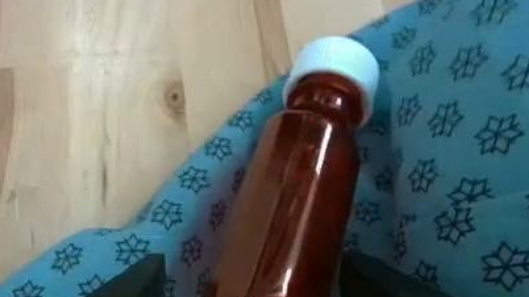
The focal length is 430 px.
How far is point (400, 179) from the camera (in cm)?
12.1
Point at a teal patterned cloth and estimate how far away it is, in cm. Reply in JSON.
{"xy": [502, 167], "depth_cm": 9.5}
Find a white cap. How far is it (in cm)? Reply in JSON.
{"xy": [336, 61], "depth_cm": 13.4}
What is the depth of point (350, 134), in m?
0.128
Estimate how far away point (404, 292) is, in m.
0.080
